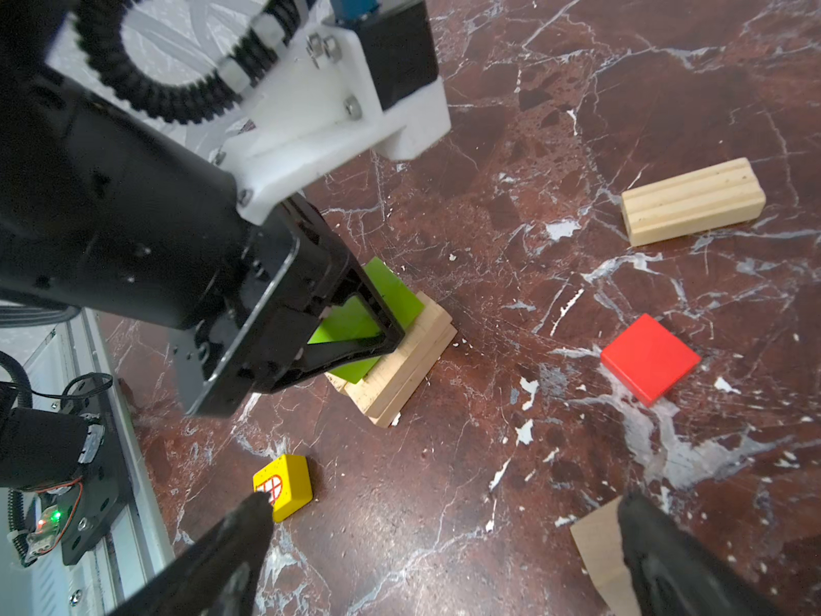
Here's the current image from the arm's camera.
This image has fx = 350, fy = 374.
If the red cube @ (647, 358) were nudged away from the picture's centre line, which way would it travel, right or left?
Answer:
Right.
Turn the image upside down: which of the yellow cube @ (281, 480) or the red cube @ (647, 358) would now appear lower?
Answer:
The red cube.
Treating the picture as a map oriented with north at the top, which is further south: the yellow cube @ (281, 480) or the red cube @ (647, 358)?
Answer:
The yellow cube.
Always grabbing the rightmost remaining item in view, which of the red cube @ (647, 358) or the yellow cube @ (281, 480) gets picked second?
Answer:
The yellow cube.
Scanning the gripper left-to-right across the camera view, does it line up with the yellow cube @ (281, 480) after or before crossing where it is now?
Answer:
Before.
